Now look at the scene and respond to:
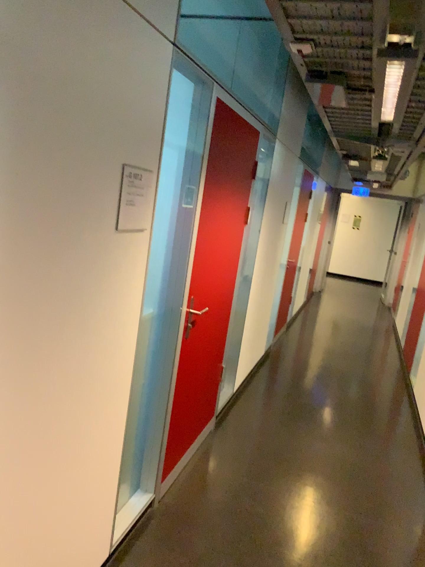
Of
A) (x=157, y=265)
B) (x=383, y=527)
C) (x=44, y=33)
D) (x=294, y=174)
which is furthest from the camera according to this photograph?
(x=294, y=174)

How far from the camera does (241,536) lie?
235cm

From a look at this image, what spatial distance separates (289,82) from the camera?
12.6 feet

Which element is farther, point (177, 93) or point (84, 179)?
point (177, 93)

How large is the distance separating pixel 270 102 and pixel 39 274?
288 centimetres

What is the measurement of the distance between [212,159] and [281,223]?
2321mm

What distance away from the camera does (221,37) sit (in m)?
3.58

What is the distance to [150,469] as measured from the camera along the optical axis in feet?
8.09

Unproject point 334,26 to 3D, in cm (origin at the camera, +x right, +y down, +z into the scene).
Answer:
(46, -94, 177)

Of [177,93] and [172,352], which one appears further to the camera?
[172,352]

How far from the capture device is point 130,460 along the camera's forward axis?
2207 millimetres

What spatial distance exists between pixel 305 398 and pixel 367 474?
1.12m

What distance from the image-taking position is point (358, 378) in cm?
484

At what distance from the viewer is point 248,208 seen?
342cm

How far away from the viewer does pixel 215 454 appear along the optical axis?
121 inches

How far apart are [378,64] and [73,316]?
5.50 ft

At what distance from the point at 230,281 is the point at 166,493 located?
1.35 metres

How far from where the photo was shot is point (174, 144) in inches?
84.4

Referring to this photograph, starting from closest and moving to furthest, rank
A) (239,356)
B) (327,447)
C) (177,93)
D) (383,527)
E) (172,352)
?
(177,93) → (172,352) → (383,527) → (327,447) → (239,356)

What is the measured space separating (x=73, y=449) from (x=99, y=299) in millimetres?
507

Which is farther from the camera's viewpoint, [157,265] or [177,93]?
[157,265]

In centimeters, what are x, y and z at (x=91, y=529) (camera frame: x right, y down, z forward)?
(-47, 97, 182)

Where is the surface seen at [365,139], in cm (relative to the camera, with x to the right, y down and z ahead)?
(127, -114, 390)
